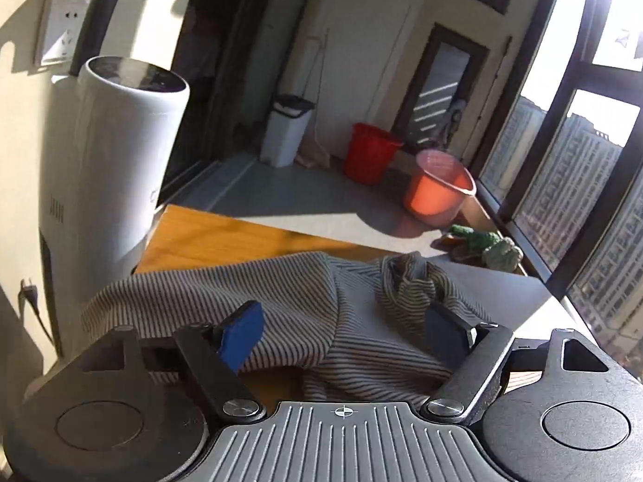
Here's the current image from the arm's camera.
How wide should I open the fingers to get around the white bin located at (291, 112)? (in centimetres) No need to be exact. Approx. 23 centimetres.
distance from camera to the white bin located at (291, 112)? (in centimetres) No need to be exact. Approx. 199 centimetres.
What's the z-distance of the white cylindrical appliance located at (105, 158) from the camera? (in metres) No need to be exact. Approx. 0.24 metres.
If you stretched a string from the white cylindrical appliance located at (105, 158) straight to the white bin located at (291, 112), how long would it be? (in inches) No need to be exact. Approx. 73 inches.
